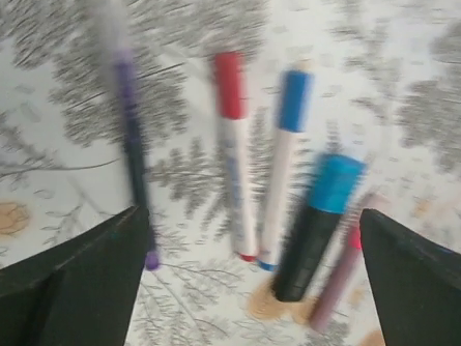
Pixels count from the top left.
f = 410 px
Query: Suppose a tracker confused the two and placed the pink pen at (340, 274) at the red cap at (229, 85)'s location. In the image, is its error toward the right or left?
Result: Left.
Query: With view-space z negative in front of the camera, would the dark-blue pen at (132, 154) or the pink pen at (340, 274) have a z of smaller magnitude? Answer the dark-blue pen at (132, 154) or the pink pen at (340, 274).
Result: The dark-blue pen.
